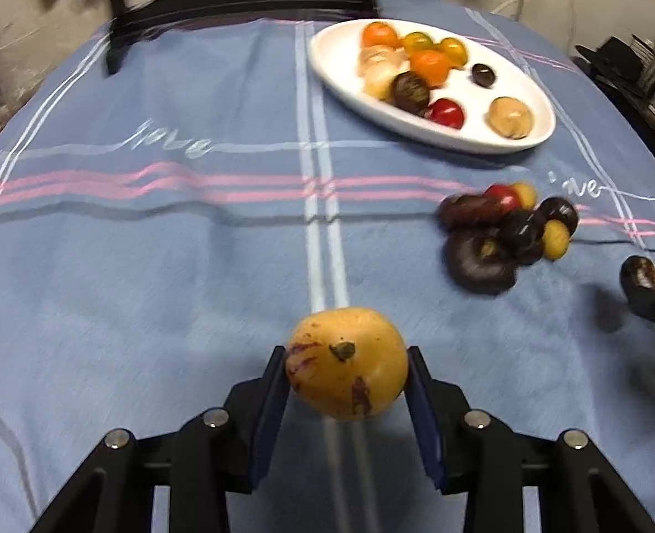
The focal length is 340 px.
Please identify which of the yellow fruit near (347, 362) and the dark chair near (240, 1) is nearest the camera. The yellow fruit.
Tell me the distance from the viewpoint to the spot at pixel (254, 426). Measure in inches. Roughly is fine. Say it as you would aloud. Three inches.
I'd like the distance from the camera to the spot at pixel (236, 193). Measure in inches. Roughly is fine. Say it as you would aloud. Nine inches.
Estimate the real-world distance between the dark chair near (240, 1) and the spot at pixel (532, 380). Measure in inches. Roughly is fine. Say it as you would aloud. Twenty inches.
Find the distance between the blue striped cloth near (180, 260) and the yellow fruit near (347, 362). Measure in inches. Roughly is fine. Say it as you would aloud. Five inches.
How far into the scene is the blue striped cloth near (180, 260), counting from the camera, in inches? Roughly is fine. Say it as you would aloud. Seven inches.
